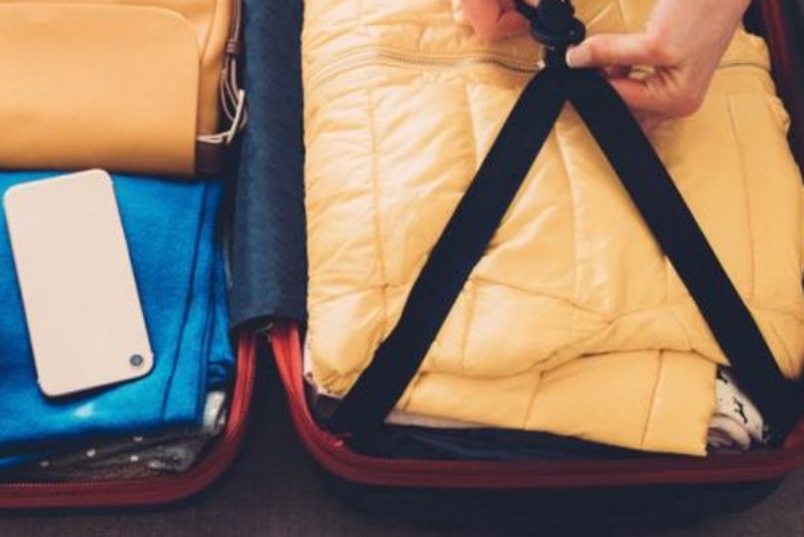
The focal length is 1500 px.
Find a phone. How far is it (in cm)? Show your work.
Position in the image: (78, 284)
Edges: (54, 177), (99, 386)
Size in the image = sqrt((99 - 54)**2 + (386 - 177)**2) = 214 px
Actual size ~ 13.8 cm
Distance = focal length * actual size / size in the image = 1500 * 13.8 / 214 = 96.7 cm
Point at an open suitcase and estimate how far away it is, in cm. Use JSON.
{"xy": [252, 243], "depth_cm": 99.5}
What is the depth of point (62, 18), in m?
1.047
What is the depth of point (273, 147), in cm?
103.3
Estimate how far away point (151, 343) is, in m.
0.954
